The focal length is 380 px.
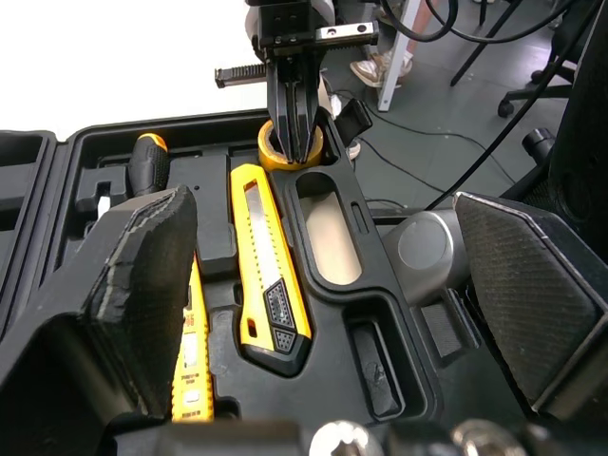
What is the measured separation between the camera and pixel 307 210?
253 mm

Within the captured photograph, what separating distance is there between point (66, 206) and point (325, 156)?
16.8cm

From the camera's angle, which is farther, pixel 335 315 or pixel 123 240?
pixel 335 315

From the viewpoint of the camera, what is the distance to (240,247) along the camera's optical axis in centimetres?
21.8

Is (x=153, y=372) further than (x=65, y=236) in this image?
No

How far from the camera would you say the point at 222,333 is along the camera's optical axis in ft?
0.63

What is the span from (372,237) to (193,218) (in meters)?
0.15

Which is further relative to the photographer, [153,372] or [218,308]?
[218,308]

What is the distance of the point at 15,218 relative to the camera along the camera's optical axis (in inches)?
8.91

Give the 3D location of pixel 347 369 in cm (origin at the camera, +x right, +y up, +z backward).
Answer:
(2.1, -7.1, -18.5)

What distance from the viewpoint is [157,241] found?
69mm

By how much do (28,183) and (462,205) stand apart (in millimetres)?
248

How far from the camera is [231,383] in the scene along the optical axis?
17.6 centimetres

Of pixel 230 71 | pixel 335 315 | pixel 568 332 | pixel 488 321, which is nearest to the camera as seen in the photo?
pixel 568 332

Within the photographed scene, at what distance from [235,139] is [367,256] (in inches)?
5.22

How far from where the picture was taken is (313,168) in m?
0.25

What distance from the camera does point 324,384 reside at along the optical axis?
0.18 metres

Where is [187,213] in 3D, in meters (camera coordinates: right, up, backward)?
(-0.028, 0.003, -0.089)

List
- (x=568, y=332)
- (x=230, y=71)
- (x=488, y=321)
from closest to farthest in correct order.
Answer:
(x=568, y=332) < (x=488, y=321) < (x=230, y=71)

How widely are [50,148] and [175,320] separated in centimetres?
22.2

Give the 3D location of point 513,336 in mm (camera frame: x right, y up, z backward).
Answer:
(43, -23, -76)

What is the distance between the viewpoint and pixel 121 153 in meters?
0.26

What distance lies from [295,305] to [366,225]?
0.07m
